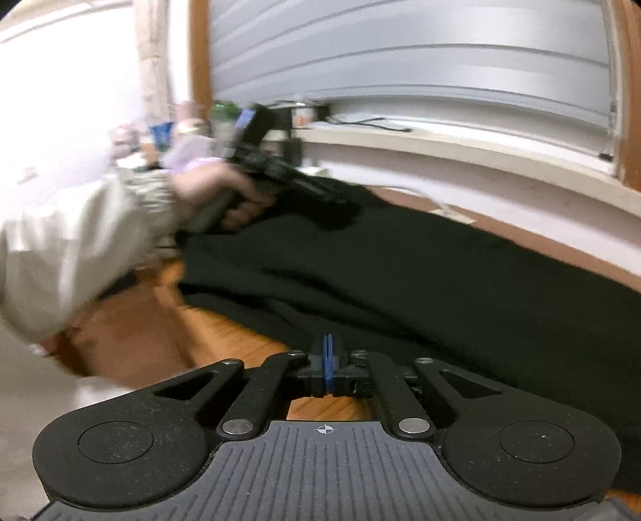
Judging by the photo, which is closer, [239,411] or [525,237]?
[239,411]

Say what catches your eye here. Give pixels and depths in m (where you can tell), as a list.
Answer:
- black garment [400,273]
- wooden floor [230,335]: 0.238 m

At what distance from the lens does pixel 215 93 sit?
3.730 feet

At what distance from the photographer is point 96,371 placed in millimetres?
1168

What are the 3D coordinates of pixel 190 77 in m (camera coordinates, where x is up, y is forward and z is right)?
(0.889, 1.143, -0.642)

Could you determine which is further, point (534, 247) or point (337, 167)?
point (337, 167)

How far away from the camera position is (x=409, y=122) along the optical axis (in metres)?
0.561

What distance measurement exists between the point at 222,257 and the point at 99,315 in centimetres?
191.8

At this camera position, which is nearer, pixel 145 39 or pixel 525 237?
pixel 525 237

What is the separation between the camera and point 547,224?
0.351m

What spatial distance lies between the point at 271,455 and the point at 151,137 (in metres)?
1.601

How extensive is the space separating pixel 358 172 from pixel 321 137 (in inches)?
4.34

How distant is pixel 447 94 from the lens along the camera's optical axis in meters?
0.445

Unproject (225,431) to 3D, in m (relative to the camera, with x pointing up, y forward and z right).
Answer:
(-0.036, 0.055, -0.021)

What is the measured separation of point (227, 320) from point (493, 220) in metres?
0.404

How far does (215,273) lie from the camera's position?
0.289 meters

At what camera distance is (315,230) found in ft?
1.222

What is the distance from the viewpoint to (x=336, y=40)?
1.910ft
